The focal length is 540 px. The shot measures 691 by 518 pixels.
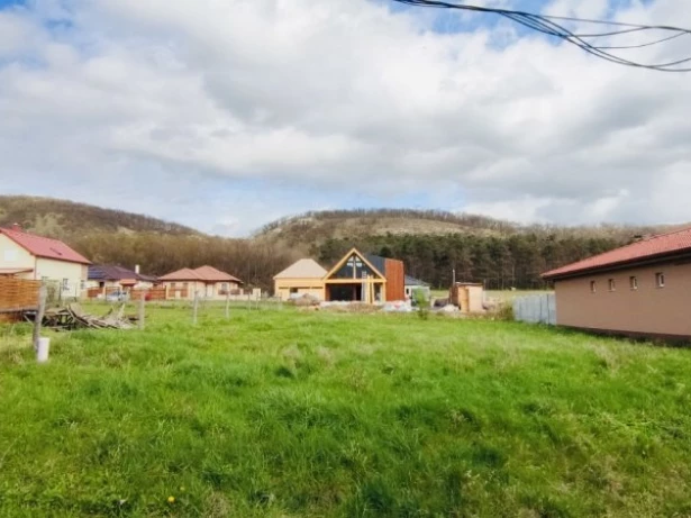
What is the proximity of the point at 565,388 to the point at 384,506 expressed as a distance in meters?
3.47

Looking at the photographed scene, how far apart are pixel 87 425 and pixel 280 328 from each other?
34.6ft

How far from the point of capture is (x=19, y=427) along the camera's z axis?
5.23 m

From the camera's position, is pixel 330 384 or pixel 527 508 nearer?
pixel 527 508

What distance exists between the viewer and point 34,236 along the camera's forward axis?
5279 cm

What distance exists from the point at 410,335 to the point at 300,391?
29.8ft

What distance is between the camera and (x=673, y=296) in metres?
15.1

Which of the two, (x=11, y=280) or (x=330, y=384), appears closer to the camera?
(x=330, y=384)

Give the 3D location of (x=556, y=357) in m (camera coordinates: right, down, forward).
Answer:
(3.50, 1.64, 8.68)

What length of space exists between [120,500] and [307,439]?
1.55m

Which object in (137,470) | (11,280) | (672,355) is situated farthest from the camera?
(11,280)

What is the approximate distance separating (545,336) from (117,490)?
1568 cm

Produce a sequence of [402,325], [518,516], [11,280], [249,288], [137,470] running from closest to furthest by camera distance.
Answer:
[518,516], [137,470], [11,280], [402,325], [249,288]

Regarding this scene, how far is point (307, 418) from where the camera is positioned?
559 centimetres

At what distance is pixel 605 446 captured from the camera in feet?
16.3

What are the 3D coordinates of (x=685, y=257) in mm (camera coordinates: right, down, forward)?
(9636, -28, 14452)

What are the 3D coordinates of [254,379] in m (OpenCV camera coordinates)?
(-1.11, 1.51, 6.98)

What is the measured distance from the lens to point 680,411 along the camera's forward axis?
5.80m

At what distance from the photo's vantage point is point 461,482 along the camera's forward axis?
172 inches

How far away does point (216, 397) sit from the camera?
6261 millimetres

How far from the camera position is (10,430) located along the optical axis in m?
5.16

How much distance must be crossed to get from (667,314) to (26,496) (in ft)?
53.6

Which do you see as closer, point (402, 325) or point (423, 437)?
point (423, 437)
